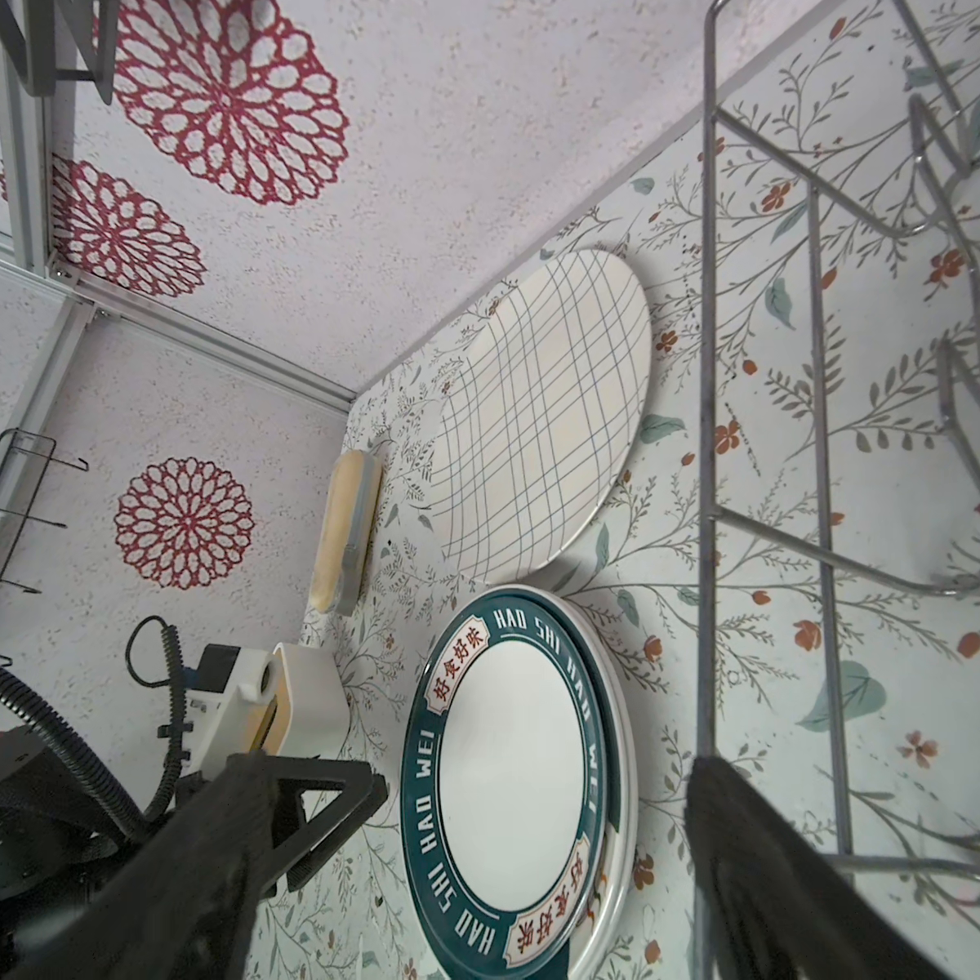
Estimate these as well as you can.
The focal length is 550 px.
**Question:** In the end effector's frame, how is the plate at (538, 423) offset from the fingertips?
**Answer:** Right 1.7 in, down 2.7 in, forward 13.6 in

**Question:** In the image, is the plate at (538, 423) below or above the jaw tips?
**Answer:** Above

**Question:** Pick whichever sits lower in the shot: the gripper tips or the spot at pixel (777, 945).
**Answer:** The spot at pixel (777, 945)

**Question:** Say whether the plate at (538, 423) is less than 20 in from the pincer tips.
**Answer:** Yes

